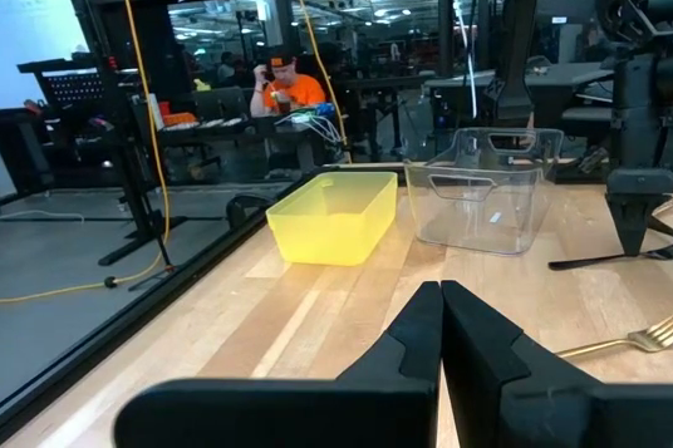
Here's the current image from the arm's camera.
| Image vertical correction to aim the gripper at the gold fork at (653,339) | Down |
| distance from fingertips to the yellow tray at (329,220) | 36.9 cm |
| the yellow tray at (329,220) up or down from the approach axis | Down |
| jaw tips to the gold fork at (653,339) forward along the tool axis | 18.5 cm |
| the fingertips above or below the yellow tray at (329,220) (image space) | Below |
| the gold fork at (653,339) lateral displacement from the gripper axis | Right by 19.9 cm |
